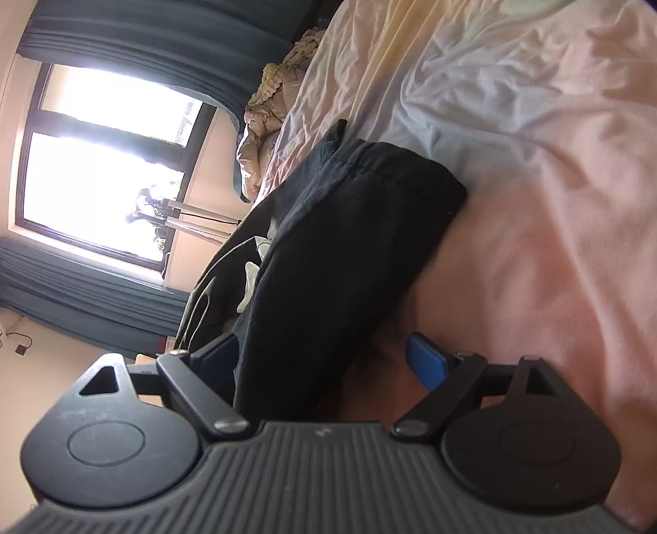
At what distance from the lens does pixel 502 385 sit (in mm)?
80

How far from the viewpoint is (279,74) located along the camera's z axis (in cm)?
109.8

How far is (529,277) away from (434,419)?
0.096 m

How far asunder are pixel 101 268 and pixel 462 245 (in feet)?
7.295

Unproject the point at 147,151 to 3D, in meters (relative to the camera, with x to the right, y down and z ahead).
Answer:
(-1.106, -0.719, 1.622)

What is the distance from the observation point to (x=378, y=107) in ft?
1.046

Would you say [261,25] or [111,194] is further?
[111,194]

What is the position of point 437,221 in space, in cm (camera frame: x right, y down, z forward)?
(6.7, -2.5, 16.8)

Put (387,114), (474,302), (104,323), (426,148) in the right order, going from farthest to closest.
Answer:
1. (104,323)
2. (387,114)
3. (426,148)
4. (474,302)

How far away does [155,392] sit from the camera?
0.079 m

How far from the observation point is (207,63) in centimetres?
131.0

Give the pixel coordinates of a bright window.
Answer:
[103,164]

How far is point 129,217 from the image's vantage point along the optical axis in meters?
1.349

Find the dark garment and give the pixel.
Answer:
(349, 230)

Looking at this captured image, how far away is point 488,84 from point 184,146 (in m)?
1.913

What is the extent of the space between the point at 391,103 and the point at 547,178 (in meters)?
0.222

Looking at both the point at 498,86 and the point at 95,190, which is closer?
the point at 498,86

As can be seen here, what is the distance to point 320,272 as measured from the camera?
17.7 centimetres

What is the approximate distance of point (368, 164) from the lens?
17.6 cm
